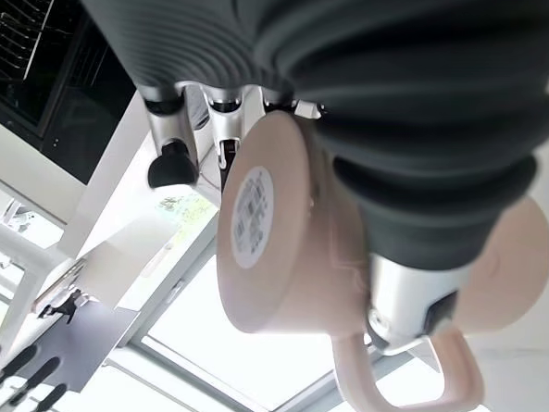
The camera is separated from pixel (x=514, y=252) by 10.2 cm.
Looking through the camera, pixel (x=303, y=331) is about 8.2 cm away.
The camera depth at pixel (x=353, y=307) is 8.1 cm.
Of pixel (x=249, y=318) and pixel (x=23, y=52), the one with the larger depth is pixel (x=23, y=52).
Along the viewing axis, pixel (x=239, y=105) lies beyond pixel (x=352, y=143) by 9.2 cm.
